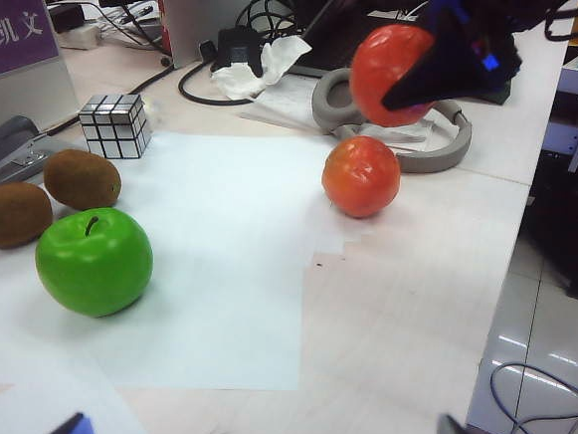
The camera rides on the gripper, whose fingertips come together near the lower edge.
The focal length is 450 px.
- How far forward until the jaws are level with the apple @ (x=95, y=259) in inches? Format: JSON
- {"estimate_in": 8.1}
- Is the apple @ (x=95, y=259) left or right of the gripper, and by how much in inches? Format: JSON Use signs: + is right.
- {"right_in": -5.6}
